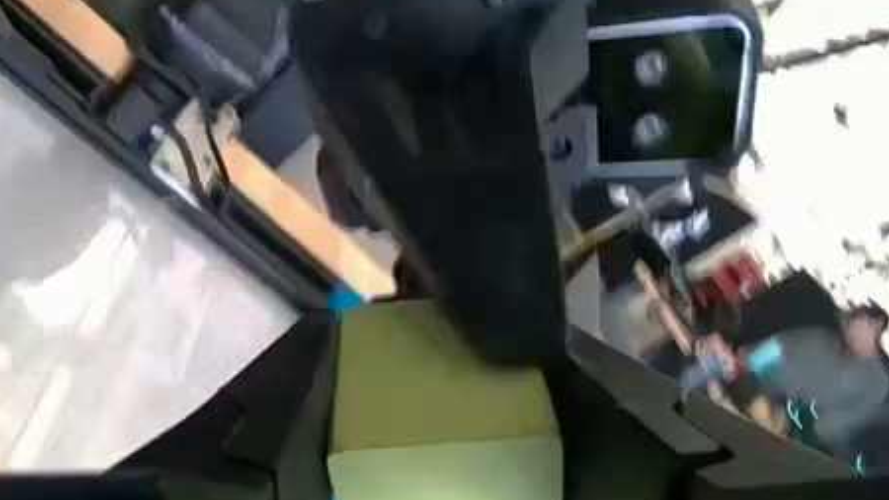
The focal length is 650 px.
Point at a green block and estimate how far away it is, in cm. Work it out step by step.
Location: (445, 447)
Endpoints: (330, 443), (560, 443)
Size in the image = 560 − 330 = 230 px
Actual size ≈ 2.9 cm
Depth = focal length × actual size / size in the image = 650 × 2.9 / 230 = 8.2 cm
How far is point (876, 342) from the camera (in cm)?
292.2
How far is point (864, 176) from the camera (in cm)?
312.3
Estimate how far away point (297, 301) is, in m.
0.590
